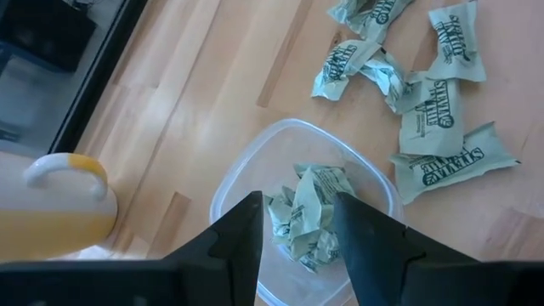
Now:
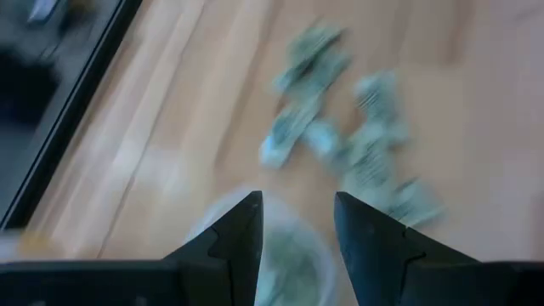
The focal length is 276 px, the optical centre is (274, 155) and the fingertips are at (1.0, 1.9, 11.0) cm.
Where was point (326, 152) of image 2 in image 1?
[388, 89]
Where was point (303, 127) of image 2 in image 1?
[361, 62]
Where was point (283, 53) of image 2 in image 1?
out of view
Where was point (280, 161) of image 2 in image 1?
[334, 97]
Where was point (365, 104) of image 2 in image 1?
[436, 41]
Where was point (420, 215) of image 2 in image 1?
[493, 163]
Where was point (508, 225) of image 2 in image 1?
out of view
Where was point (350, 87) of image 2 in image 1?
[420, 21]
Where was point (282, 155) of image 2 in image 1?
[337, 91]
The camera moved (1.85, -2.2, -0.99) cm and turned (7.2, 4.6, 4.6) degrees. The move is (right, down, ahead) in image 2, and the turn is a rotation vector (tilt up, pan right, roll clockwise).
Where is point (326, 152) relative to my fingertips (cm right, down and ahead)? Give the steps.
Same point in image 1: (388, 89)
Lens distortion: small
With the camera's turn undone = (388, 89) rotated by (-7.2, -4.6, -4.6) degrees = (357, 119)
Parallax in y = 119 - 152 = -33 px
Pixels from centre = 119 - 155 = -36 px
Depth = (focal length * move down - pixels from centre * move ahead) / parallax = (276 * (-2.2) - (-36) * (-0.99)) / (-33) = (-607.2 - 35.64) / (-33) = -642.84 / (-33) = 19.5 cm
Right of the camera = (x - centre x) * depth / focal length = (326 - 274) * 19.5 / 276 = 3.7 cm
Down from the camera = (y - centre y) * depth / focal length = (152 - 155) * 19.5 / 276 = -0.2 cm
From the fingertips = (right, down, depth) - fingertips = (3.7, -0.2, 19.5) - (1.0, 1.9, 11.0) = (2.7, -2.1, 8.5) cm
Between the fingers? no
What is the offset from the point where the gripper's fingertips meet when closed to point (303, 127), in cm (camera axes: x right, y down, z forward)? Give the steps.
Same point in image 1: (361, 62)
Lens distortion: small
With the camera's turn undone = (361, 62) rotated by (-7.2, -4.6, -4.6) degrees = (329, 95)
Parallax in y = 95 - 127 = -32 px
Pixels from centre = 95 - 155 = -60 px
Depth = (focal length * move down - pixels from centre * move ahead) / parallax = (276 * (-2.2) - (-60) * (-0.99)) / (-32) = (-607.2 - 59.4) / (-32) = -666.6 / (-32) = 20.8 cm
Right of the camera = (x - centre x) * depth / focal length = (303 - 274) * 20.8 / 276 = 2.2 cm
Down from the camera = (y - centre y) * depth / focal length = (127 - 155) * 20.8 / 276 = -2.1 cm
From the fingertips = (right, down, depth) - fingertips = (2.2, -2.1, 20.8) - (1.0, 1.9, 11.0) = (1.2, -4.0, 9.8) cm
Between the fingers? no
